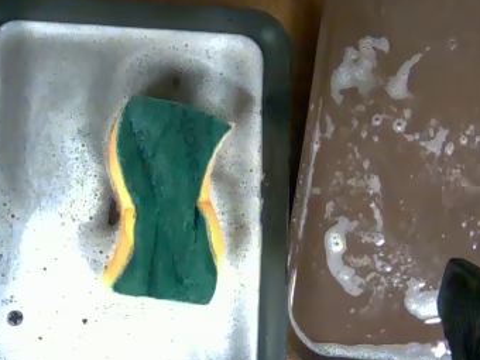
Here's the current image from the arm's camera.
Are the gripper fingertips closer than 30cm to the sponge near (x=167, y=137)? yes
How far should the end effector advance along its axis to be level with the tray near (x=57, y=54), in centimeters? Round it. 21
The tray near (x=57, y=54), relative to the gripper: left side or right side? left
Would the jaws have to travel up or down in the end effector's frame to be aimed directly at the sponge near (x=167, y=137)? down
